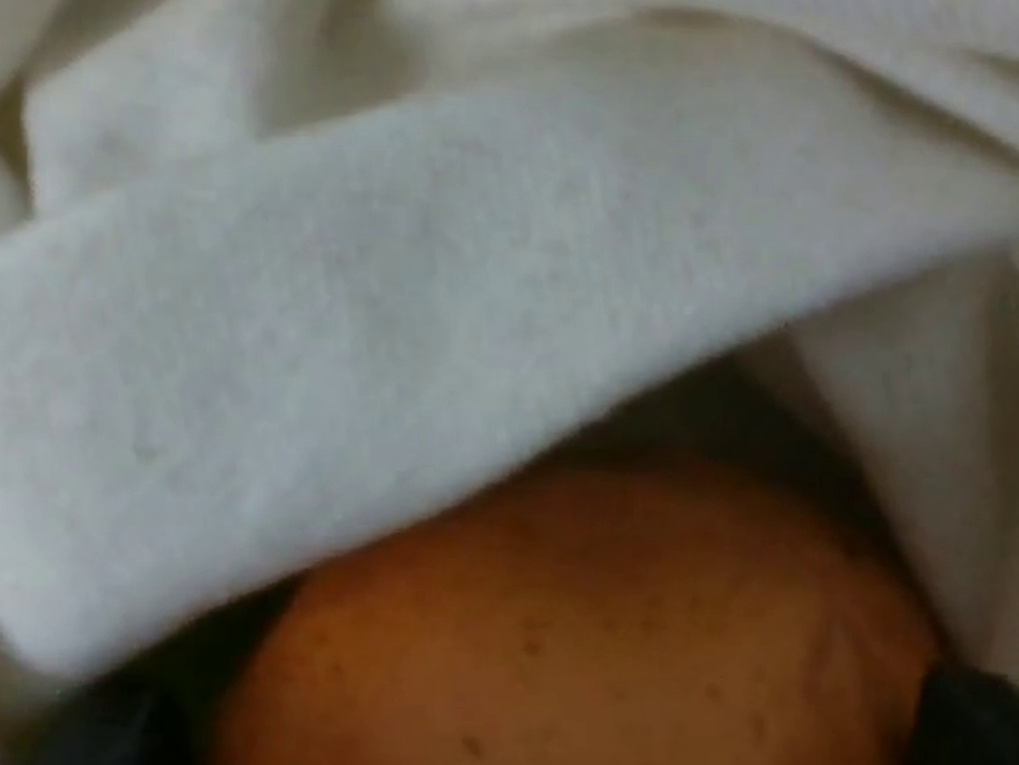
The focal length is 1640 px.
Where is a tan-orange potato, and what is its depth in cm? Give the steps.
Pixel: (573, 704)
Opposite edges: (217, 727), (909, 727)
Span in pixels = 909 - 217 = 692 px
Actual span: about 4.6 cm
Distance = focal length * actual span / span in pixels = 1640 * 4.6 / 692 = 10.9 cm
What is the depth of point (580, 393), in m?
0.102
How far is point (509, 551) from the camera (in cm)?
10.6
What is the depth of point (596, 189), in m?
0.102
